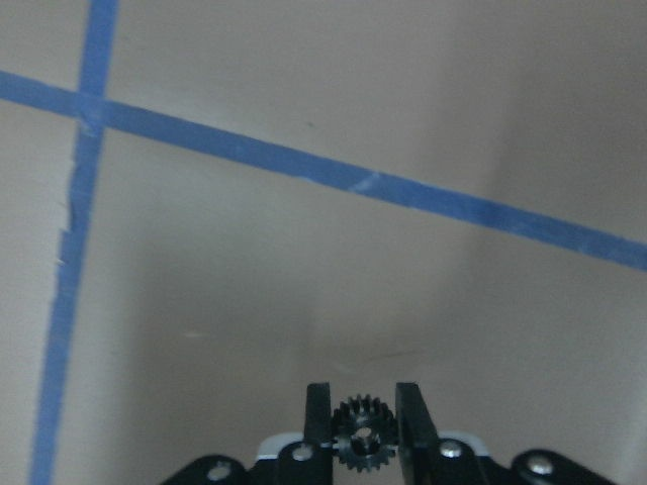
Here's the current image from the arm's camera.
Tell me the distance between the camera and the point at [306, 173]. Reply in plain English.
It's roughly 7.7 in from the lens.
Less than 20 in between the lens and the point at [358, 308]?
yes
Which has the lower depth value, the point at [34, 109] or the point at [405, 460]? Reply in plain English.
The closer one is the point at [405, 460].
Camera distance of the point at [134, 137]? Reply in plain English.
7.7 in or so.
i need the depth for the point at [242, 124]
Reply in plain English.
Somewhere near 7.6 in.
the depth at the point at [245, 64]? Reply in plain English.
Around 7.5 in.
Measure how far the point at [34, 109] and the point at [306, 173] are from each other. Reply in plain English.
approx 4.6 in
